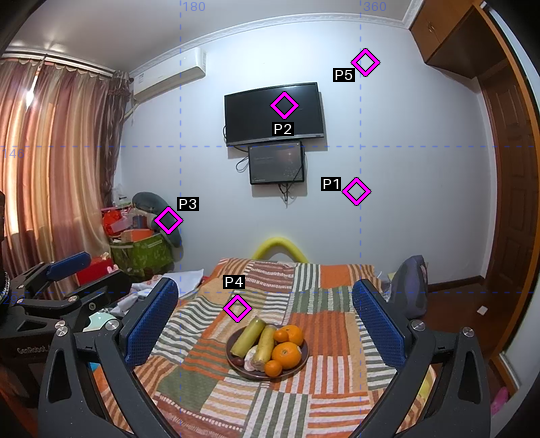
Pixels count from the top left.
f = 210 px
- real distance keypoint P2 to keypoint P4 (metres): 1.35
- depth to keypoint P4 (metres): 0.64
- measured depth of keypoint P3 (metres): 1.69
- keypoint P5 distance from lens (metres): 1.15
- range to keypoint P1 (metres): 1.40
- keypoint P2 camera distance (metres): 1.33
